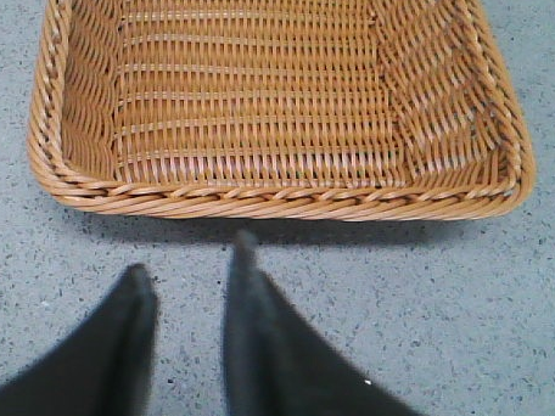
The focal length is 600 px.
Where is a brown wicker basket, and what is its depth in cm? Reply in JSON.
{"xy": [245, 61], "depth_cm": 37.9}
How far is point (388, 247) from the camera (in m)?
0.332
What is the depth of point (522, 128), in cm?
29.8
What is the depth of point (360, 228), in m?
0.337
